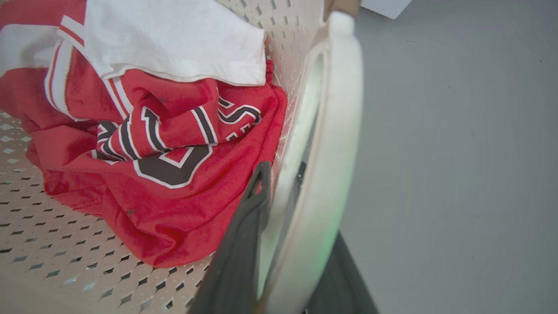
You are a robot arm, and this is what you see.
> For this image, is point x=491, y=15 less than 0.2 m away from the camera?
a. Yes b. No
b. No
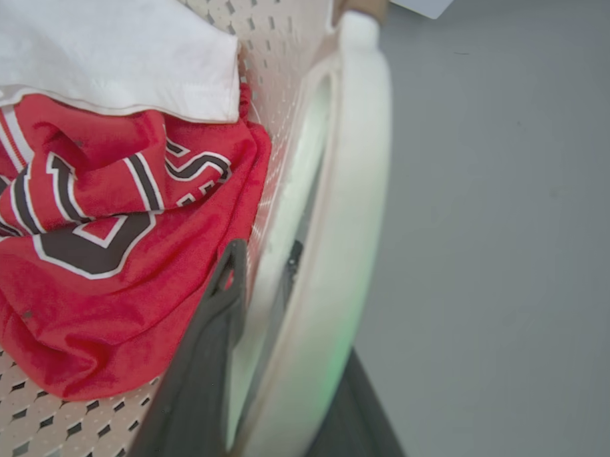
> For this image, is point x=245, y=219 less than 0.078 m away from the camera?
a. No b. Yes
a. No
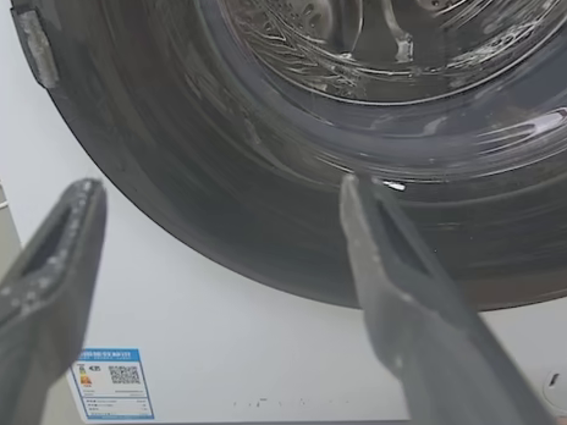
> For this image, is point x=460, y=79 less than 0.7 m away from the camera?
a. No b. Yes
b. Yes
